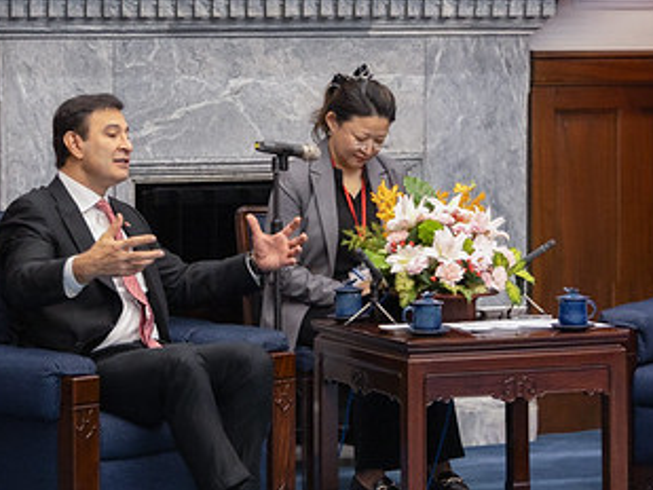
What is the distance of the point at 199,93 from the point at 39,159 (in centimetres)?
60

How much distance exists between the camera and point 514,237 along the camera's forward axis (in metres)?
6.80

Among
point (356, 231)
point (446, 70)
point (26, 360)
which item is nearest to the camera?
point (26, 360)

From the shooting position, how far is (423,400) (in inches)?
200

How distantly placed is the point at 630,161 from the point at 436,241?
1897 millimetres

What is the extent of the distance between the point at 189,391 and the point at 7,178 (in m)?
1.66

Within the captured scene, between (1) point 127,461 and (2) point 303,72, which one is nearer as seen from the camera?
(1) point 127,461

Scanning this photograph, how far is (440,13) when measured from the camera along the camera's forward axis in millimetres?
6580

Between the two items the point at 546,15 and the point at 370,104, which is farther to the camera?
the point at 546,15

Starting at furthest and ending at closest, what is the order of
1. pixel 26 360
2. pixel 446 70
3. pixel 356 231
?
pixel 446 70
pixel 356 231
pixel 26 360

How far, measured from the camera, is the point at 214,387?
495 cm

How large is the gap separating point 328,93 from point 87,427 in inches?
62.8

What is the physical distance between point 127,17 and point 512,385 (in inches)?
75.7

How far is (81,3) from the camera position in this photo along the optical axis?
6115mm

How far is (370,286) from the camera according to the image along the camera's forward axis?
557 cm

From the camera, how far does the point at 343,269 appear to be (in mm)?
5791

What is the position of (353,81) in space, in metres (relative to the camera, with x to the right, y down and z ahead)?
(0.08, -0.50, 5.75)

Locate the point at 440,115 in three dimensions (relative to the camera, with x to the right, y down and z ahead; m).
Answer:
(0.40, -0.46, 6.67)

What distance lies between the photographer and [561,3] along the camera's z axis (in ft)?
22.6

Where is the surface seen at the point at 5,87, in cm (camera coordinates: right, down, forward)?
(-104, -51, 608)

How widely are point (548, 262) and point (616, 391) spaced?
1600mm

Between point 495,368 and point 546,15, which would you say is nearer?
point 495,368

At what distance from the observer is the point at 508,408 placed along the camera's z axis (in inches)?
225
